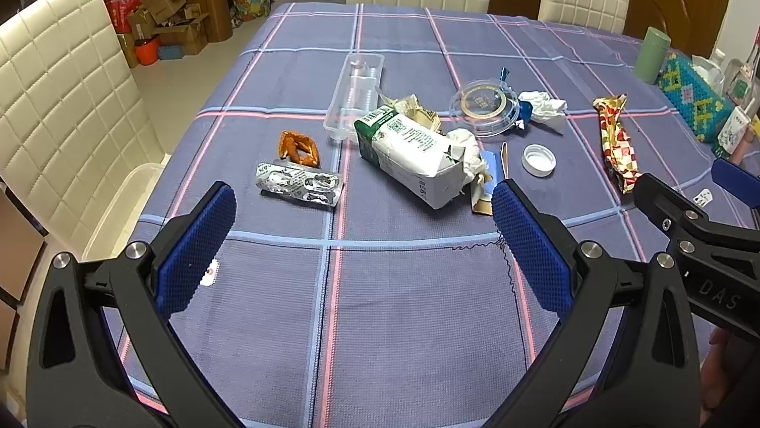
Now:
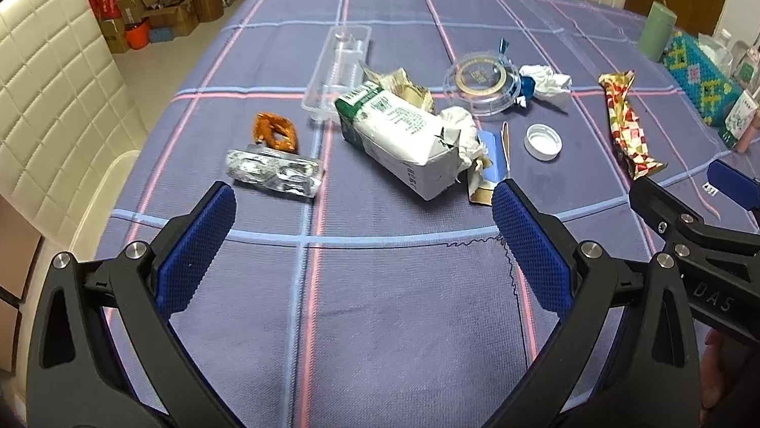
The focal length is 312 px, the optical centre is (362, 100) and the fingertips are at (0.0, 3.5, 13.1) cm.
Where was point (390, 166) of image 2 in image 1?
[403, 180]
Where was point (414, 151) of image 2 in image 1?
[425, 165]
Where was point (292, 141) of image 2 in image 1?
[315, 157]
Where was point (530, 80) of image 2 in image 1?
[528, 105]
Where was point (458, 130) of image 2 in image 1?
[463, 148]
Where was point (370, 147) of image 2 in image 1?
[385, 163]
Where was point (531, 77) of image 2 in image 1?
[529, 102]
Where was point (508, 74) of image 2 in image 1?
[508, 100]
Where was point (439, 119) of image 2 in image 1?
[446, 139]
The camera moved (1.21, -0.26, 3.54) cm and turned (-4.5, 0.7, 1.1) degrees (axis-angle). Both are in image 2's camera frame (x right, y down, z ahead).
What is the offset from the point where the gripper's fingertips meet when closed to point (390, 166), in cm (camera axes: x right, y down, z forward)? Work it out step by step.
Same point in image 1: (403, 180)
Lens distortion: small
With the camera's turn undone = (403, 180) rotated by (4.5, -0.7, -1.1) degrees = (400, 154)
Parallax in y = 154 - 166 = -12 px
Pixels from centre = 154 - 100 = 54 px
Depth = (focal length * move down - pixels from centre * move ahead) / parallax = (312 * (-0.26) - 54 * 3.54) / (-12) = (-81.12 - 191.16) / (-12) = -272.28 / (-12) = 22.7 cm
Right of the camera = (x - centre x) * depth / focal length = (390 - 362) * 22.7 / 312 = 2.0 cm
Down from the camera = (y - centre y) * depth / focal length = (166 - 100) * 22.7 / 312 = 4.8 cm
From the fingertips = (right, down, depth) - fingertips = (2.0, 4.8, 22.7) - (0.0, 3.5, 13.1) = (2.0, 1.3, 9.6) cm
Between the fingers? no
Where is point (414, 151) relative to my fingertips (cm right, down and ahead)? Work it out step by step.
Same point in image 1: (425, 165)
Lens distortion: too large to triangulate
Depth ≈ 20.3 cm
Right of the camera = (x - centre x) * depth / focal length = (414 - 362) * 20.3 / 312 = 3.4 cm
Down from the camera = (y - centre y) * depth / focal length = (151 - 100) * 20.3 / 312 = 3.3 cm
From the fingertips = (right, down, depth) - fingertips = (3.4, 3.3, 20.3) - (0.0, 3.5, 13.1) = (3.4, -0.2, 7.2) cm
Between the fingers? no
